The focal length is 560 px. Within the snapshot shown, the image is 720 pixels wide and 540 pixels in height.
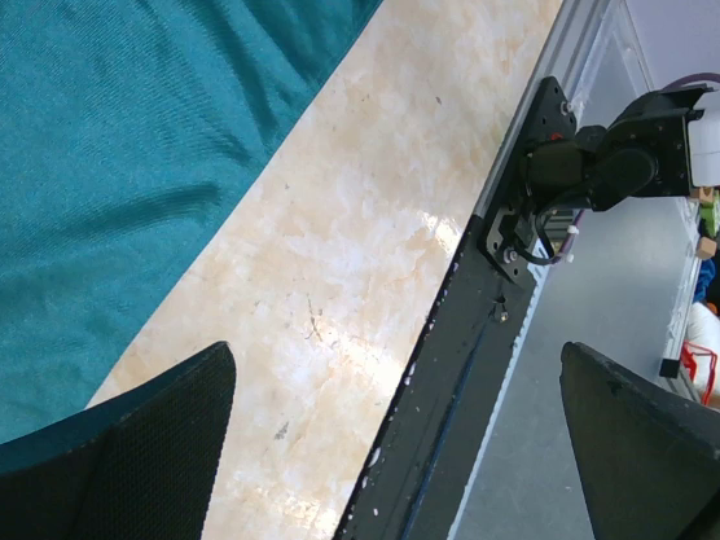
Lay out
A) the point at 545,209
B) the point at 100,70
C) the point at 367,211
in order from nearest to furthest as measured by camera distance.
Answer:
the point at 100,70 → the point at 367,211 → the point at 545,209

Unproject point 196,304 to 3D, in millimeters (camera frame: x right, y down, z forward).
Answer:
(-83, 18, 290)

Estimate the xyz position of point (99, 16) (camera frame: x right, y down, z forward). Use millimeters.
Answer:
(-114, -111, 254)

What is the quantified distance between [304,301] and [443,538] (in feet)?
0.785

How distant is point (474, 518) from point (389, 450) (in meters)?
0.137

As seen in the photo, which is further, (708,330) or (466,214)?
(708,330)

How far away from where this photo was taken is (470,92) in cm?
45.0

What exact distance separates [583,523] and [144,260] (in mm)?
582

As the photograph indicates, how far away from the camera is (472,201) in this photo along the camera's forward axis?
0.455 metres

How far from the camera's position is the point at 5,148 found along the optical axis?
0.231 m

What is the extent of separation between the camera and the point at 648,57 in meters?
0.699

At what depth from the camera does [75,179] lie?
249 mm

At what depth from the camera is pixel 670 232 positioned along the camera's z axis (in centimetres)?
80.2

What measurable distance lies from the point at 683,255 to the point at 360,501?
726 millimetres

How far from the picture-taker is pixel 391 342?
0.395m

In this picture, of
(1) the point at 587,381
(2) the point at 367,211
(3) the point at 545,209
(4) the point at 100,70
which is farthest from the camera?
(3) the point at 545,209

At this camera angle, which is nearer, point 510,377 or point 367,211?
point 367,211

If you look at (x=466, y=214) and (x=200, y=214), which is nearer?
(x=200, y=214)

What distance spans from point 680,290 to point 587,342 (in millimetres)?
354

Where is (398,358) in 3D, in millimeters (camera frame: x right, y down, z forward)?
(28, 63, 400)

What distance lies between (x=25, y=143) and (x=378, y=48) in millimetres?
225

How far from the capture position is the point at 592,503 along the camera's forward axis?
0.120m

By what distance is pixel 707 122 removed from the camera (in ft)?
1.197
